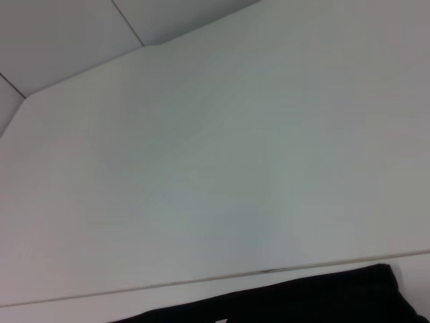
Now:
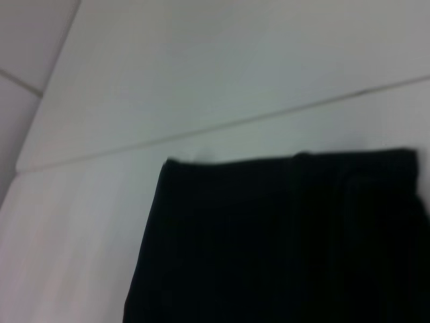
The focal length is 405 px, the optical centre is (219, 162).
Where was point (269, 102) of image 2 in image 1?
[187, 270]
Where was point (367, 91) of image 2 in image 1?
[275, 272]
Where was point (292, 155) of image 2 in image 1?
out of view
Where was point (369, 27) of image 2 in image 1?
[276, 209]
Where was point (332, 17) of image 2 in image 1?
[245, 193]
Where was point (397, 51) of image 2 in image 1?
[300, 237]
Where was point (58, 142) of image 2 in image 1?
out of view
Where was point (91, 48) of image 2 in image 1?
[9, 182]
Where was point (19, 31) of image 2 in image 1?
out of view
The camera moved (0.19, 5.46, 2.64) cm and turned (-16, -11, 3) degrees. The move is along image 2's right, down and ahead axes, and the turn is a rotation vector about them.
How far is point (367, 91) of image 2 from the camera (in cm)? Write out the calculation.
Match in image 1: (275, 272)
Lens distortion: small
With the camera's turn undone = (275, 272) rotated by (16, 11, -3) degrees = (357, 153)
Parallax in y = 153 - 91 = 62 px
Pixels from centre = 153 - 162 = -9 px
Depth = (focal length · move down - pixels from centre · move ahead) / parallax = (405 · 5.46 - (-9) · 2.64) / 62 = (2211.3 - (-23.76)) / 62 = 2235.06 / 62 = 36.0 cm
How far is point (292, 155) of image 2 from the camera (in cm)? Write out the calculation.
Match in image 1: out of view, so can't triangulate
Estimated depth ≈ 39.0 cm
